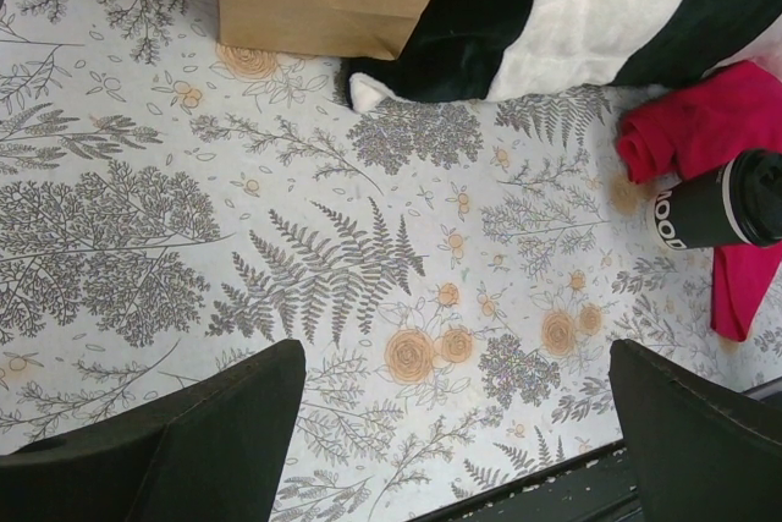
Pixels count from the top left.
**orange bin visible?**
Nope

